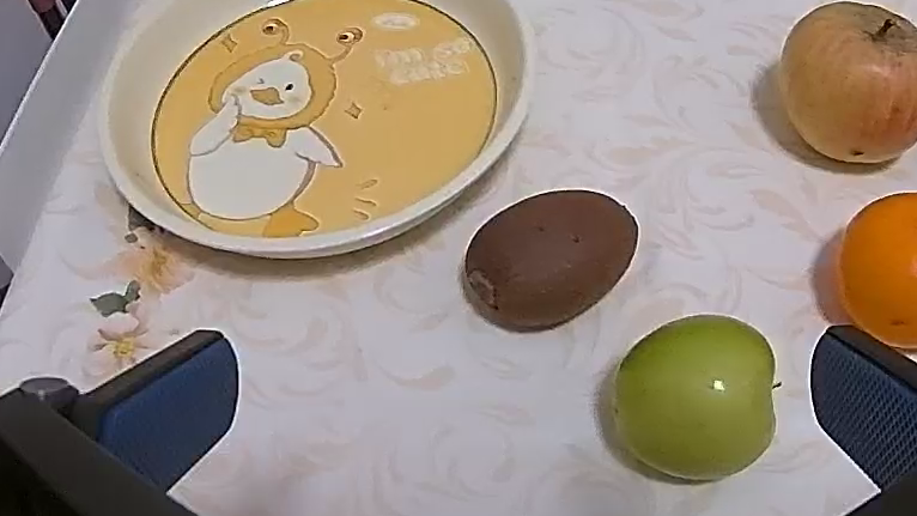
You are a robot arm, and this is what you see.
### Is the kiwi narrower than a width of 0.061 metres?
Yes.

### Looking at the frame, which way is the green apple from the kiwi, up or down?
Down.

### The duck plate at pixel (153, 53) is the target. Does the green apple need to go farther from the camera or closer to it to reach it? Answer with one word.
Farther.

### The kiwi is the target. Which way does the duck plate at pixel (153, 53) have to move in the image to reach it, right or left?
Right.

